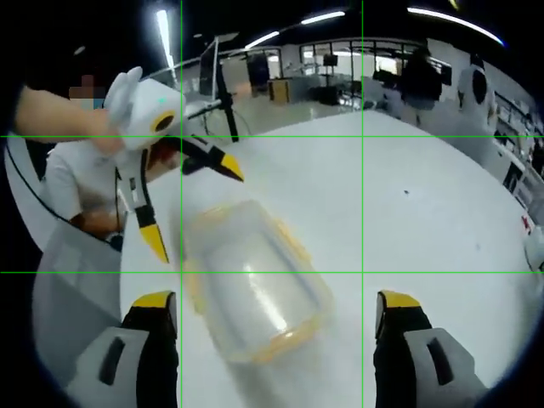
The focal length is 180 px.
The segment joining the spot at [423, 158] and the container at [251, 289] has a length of 59.4cm.
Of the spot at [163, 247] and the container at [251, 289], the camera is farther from the container at [251, 289].
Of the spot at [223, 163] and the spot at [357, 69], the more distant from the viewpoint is the spot at [357, 69].
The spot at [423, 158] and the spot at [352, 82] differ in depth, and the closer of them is the spot at [423, 158].
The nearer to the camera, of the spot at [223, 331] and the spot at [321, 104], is the spot at [223, 331].
